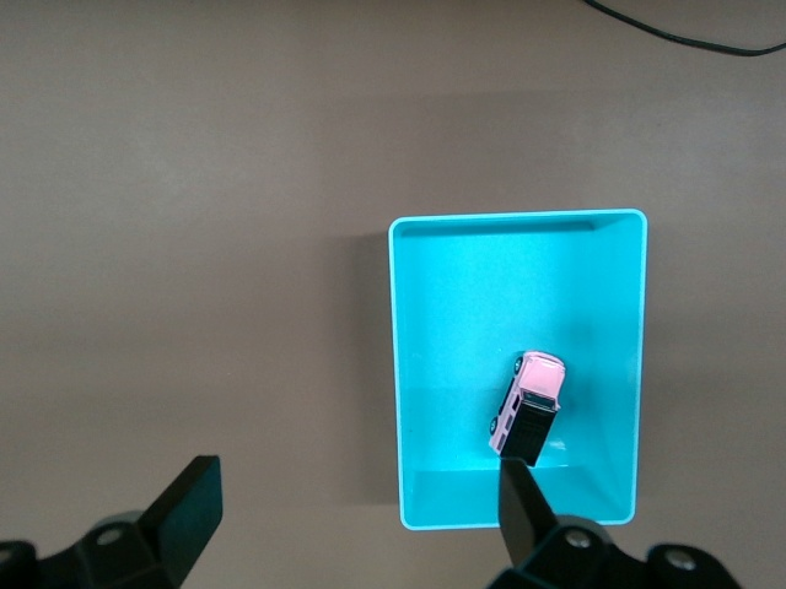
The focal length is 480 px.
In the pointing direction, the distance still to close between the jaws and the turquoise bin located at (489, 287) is 39.4 cm.
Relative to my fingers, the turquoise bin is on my right.
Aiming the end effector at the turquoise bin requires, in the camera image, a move up.
